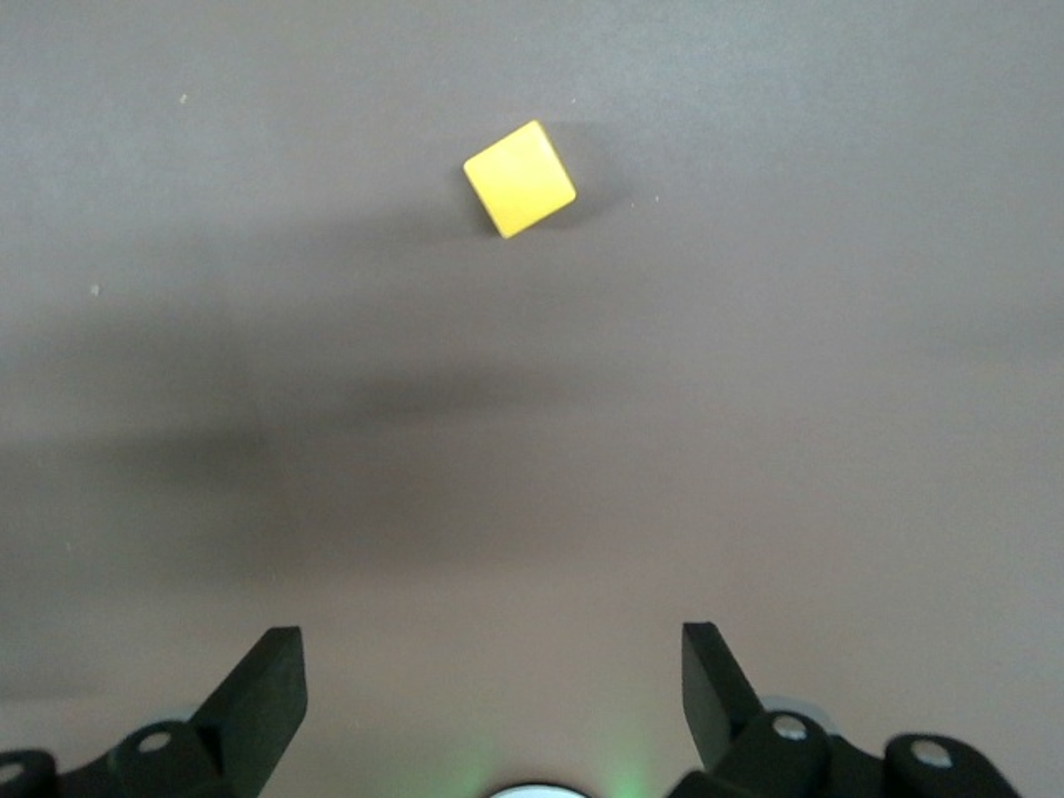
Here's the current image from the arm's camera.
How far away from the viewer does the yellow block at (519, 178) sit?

15.0 in

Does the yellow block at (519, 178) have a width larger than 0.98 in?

Yes

